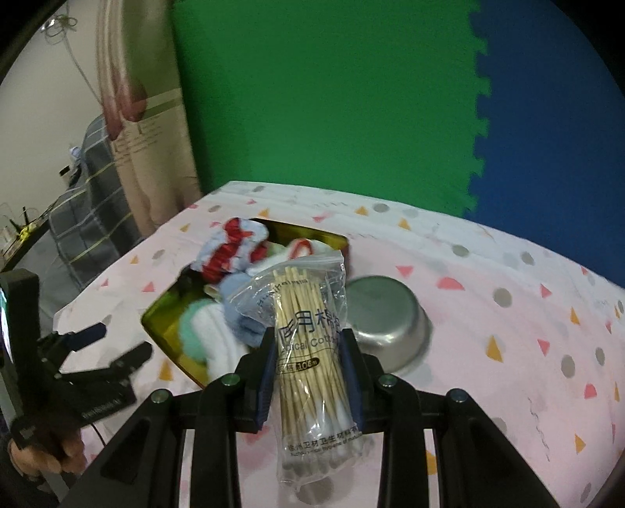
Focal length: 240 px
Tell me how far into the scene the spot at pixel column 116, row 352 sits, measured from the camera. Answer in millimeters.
Maybe 256 mm.
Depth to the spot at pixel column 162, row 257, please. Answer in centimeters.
Its depth is about 42 cm.
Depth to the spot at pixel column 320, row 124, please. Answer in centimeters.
Depth: 43 cm.
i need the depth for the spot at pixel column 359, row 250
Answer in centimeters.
I'd estimate 35 cm.
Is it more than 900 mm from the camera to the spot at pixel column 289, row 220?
No.
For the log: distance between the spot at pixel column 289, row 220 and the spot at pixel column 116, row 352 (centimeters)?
I'd say 38 cm.
